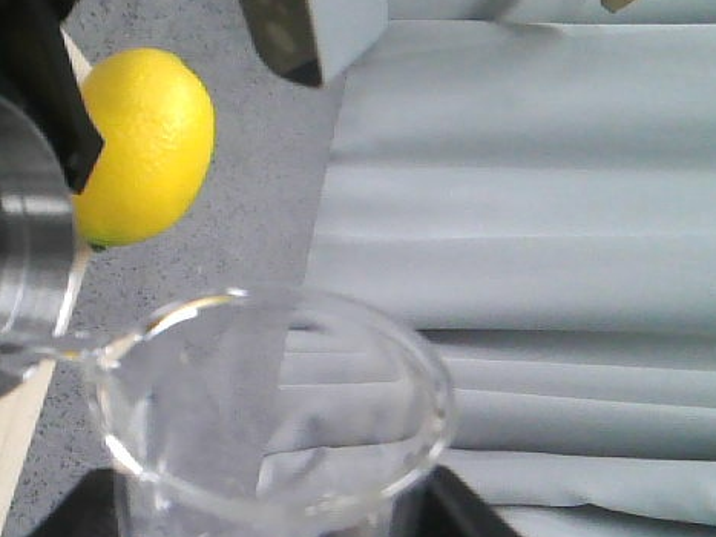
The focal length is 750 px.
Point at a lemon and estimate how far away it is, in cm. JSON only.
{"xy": [151, 108], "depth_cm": 29.9}
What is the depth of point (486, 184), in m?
0.735
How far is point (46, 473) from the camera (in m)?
0.365
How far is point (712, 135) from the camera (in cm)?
67.3
